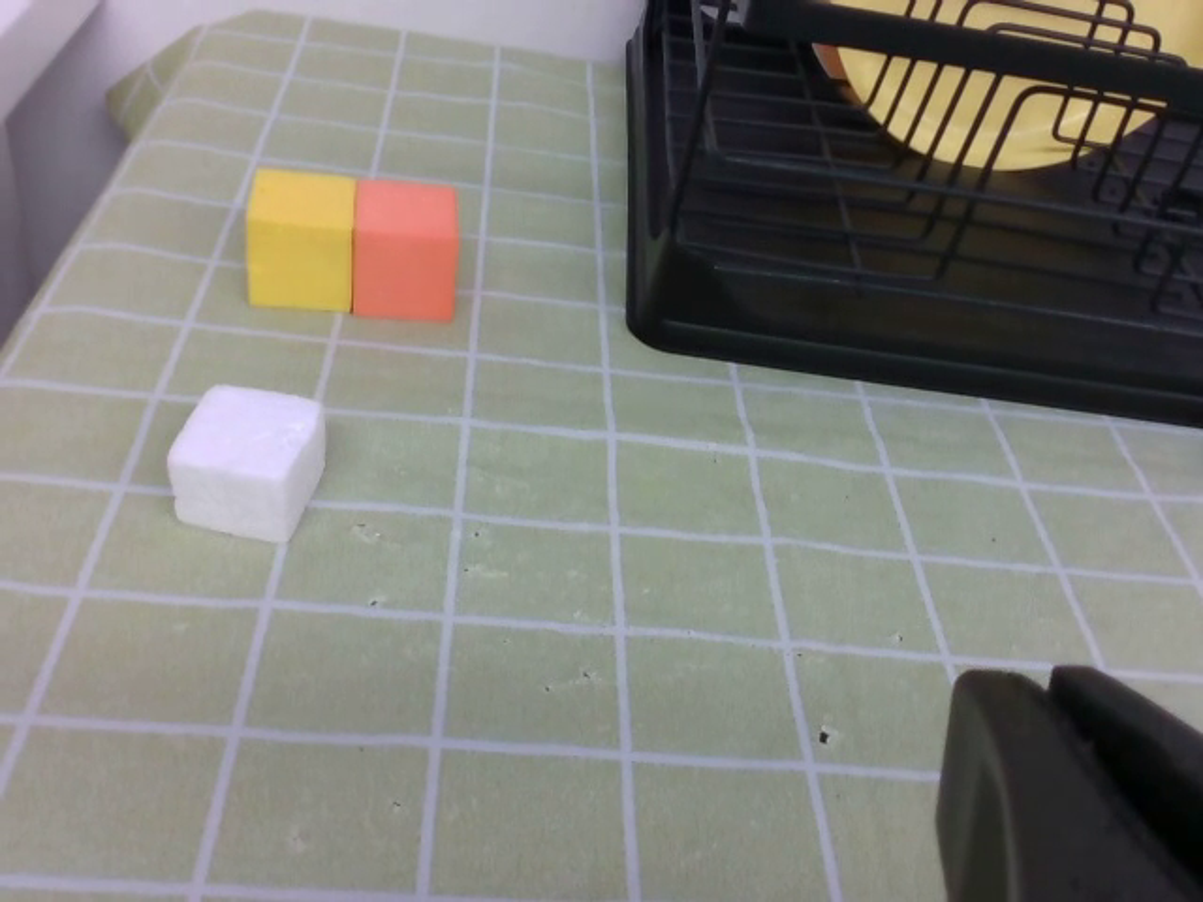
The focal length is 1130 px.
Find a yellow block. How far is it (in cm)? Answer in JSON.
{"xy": [301, 237], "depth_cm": 39.9}
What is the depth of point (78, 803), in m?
0.265
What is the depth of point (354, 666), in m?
0.303
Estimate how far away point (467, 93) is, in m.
0.578
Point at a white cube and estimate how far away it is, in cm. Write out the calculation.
Position in the image: (247, 463)
Edge pixels: (171, 446), (320, 476)
Apparent span = √((320 − 171)² + (476 − 446)²) = 152 px
Real span ≈ 4.3 cm
Distance from the camera = focal length × real span / apparent span = 1130 × 4.3 / 152 = 32.0 cm
